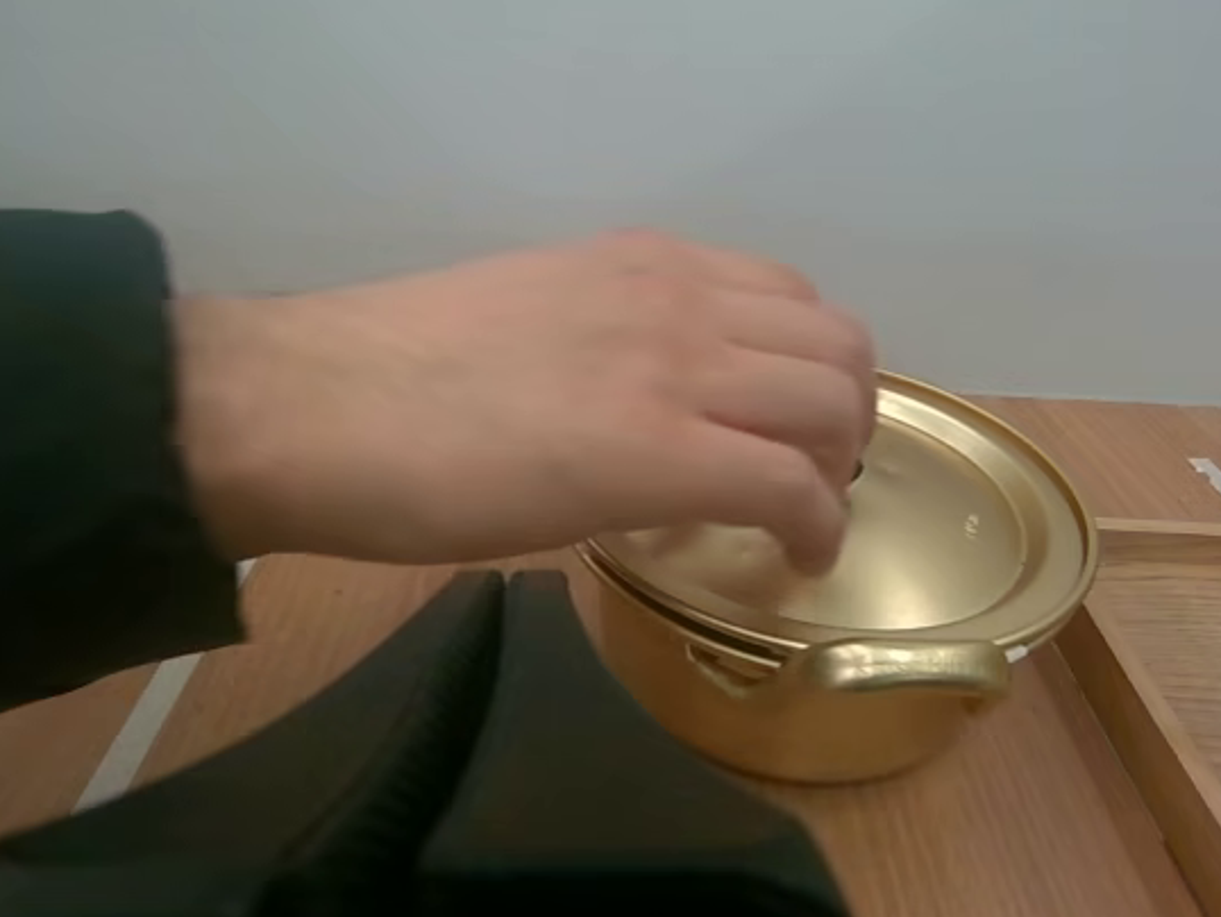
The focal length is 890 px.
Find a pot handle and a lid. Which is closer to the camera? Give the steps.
Pot handle: pixel (972, 670), depth ≈ 19.5 cm
Lid: pixel (972, 534), depth ≈ 27.0 cm
Depths: 19.5 < 27.0
Answer: pot handle
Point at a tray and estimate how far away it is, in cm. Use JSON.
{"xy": [1194, 645], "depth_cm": 32.1}
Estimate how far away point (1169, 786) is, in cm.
26.1
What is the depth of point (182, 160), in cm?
44.9
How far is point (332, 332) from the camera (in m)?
0.167
